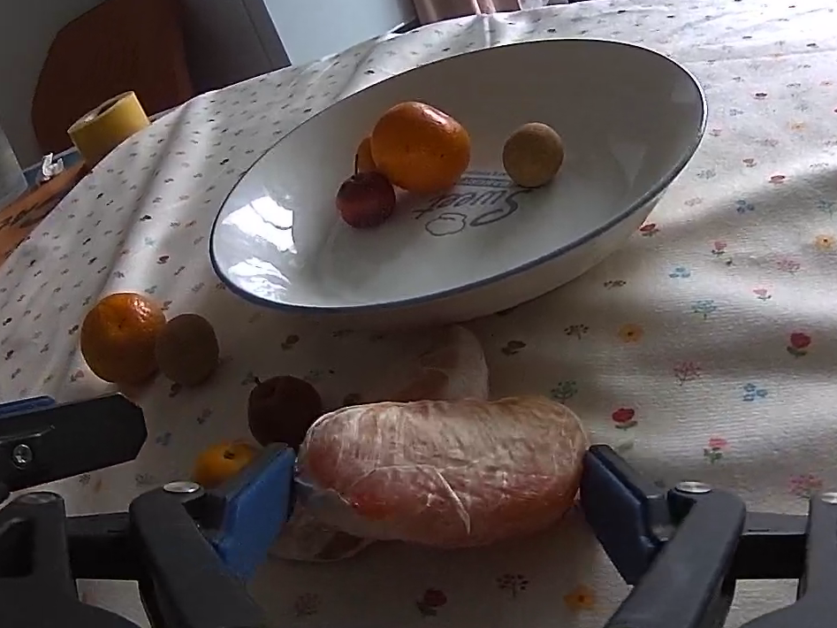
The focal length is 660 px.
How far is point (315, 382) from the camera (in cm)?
22.6
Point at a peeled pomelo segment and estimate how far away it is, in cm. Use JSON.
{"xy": [444, 467], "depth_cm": 14.7}
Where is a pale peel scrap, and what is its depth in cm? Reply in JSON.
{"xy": [453, 364], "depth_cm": 18.7}
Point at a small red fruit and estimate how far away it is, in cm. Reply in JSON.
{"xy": [365, 199], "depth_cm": 28.3}
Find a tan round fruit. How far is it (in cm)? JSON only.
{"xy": [532, 153], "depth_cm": 26.3}
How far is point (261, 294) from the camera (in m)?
0.217
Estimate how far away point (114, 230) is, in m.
0.423
